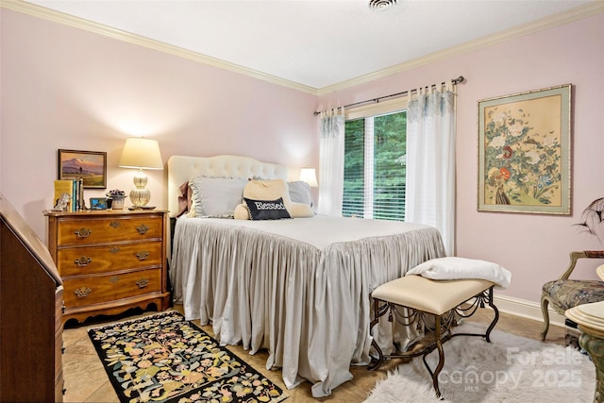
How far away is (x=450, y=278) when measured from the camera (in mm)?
1884

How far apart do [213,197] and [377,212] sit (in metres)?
2.06

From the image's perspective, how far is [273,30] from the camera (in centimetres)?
283

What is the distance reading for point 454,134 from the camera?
3.19 meters

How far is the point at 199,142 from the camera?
3.45 meters

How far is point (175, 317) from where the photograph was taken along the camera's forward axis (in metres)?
2.60

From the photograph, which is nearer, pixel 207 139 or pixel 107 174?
pixel 107 174

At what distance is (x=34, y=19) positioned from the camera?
2518mm

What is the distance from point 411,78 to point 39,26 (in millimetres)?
3443

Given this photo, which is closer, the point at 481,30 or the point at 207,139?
the point at 481,30

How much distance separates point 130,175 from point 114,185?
170 millimetres

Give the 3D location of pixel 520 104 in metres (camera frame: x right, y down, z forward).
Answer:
(1.90, -0.84, 2.77)

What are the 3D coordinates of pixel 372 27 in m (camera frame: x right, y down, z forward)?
(0.61, -1.51, 2.78)

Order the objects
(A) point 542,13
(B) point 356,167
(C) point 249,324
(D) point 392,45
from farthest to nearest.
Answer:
(B) point 356,167 > (D) point 392,45 > (A) point 542,13 > (C) point 249,324

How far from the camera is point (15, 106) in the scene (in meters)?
2.45

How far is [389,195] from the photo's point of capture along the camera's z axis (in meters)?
3.87

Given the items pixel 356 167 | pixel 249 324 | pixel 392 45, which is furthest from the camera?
pixel 356 167

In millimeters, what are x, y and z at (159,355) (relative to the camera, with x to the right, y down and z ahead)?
(-869, 934, 1939)

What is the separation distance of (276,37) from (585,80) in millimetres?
2539

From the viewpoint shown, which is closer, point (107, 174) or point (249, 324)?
point (249, 324)

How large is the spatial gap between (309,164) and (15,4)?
3242mm

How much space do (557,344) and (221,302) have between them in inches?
92.1

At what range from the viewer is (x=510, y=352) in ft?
6.72
